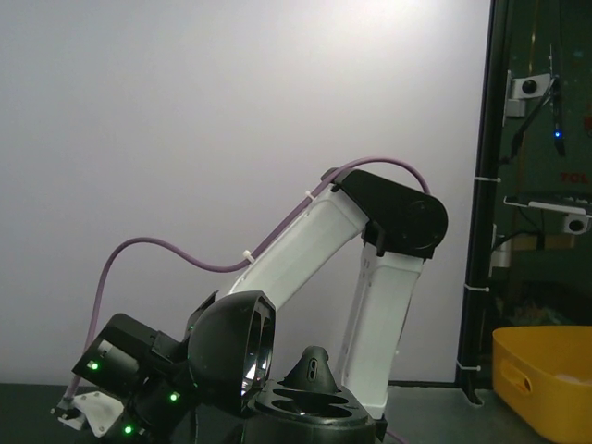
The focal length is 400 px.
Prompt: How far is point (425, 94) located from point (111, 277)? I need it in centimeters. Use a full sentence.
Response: The distance from point (425, 94) to point (111, 277) is 69.1 centimetres.

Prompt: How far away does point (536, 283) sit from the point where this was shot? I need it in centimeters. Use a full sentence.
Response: Point (536, 283) is at a depth of 272.5 centimetres.

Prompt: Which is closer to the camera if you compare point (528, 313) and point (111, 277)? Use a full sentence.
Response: Of point (528, 313) and point (111, 277), the shallower in depth is point (111, 277).

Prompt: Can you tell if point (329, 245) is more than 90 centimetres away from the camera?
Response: Nope.

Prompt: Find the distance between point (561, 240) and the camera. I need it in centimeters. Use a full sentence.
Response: The scene depth at point (561, 240) is 79.8 centimetres.

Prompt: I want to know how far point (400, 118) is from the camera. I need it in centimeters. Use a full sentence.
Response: The camera is separated from point (400, 118) by 74.0 centimetres.

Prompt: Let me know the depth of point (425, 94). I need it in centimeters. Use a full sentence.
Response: Point (425, 94) lies at roughly 73.3 centimetres from the camera.

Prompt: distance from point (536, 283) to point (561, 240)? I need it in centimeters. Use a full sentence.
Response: A straight line from point (536, 283) to point (561, 240) would be 226.4 centimetres long.

